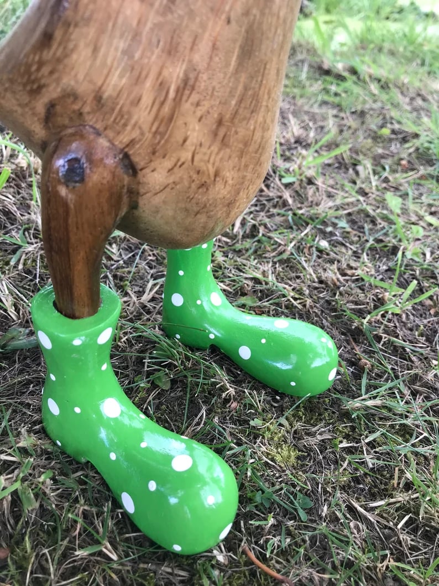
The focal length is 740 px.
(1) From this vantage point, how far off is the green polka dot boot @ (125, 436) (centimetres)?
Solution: The depth is 27cm.
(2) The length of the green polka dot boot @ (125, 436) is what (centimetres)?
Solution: Around 10cm long.
